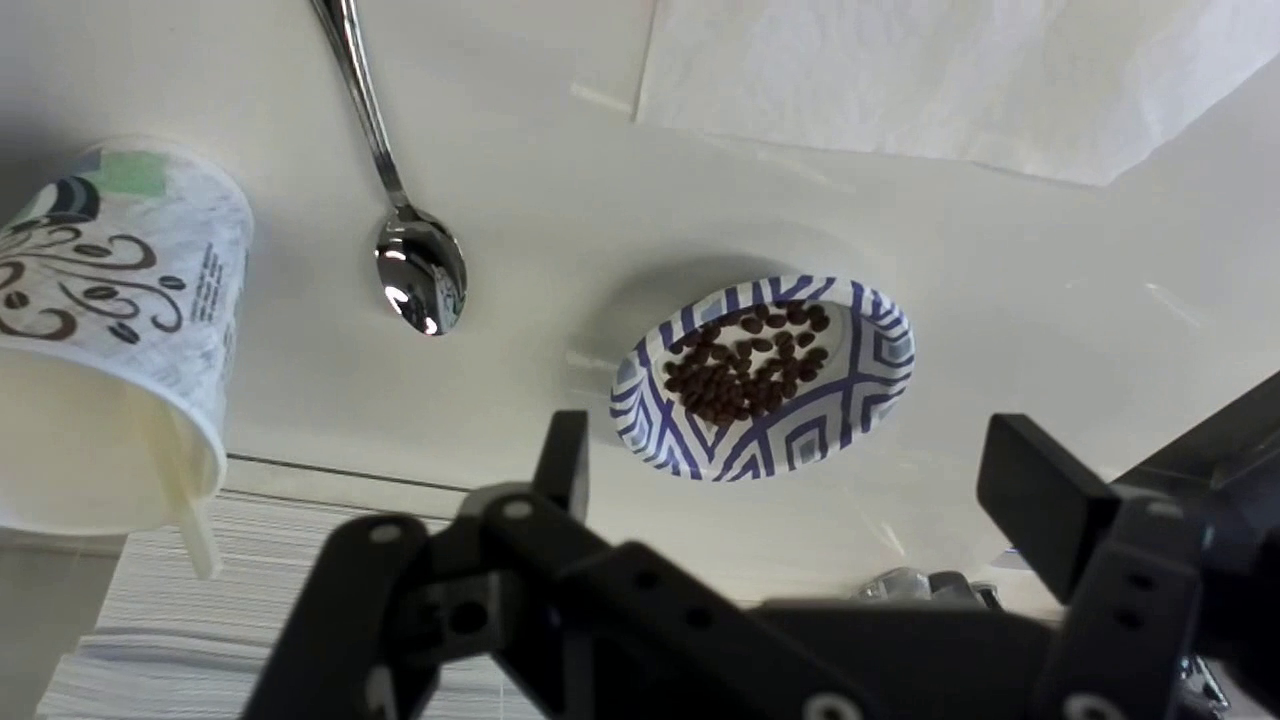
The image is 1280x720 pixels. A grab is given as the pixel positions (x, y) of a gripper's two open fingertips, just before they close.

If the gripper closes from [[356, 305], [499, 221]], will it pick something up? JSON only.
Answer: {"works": false, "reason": "blocked"}

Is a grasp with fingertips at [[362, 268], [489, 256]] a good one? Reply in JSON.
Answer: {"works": false, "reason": "blocked"}

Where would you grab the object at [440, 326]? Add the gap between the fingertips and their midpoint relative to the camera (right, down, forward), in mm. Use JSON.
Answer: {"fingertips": [[393, 180], [459, 331]], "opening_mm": 84, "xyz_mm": [-91, -42, 309]}

